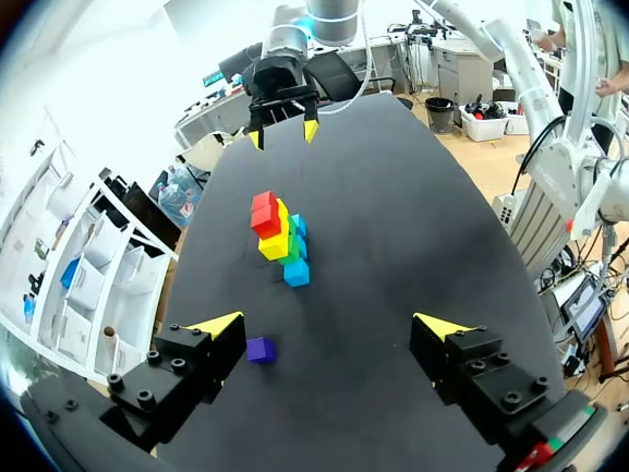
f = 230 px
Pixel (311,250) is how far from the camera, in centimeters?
38.7 cm
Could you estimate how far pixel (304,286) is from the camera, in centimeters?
35.0 cm
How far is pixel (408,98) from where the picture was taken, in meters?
2.231 m
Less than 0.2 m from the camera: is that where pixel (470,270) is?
No
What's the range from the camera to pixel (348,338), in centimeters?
27.8 cm
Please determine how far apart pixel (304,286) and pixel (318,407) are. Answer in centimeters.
18.3 cm
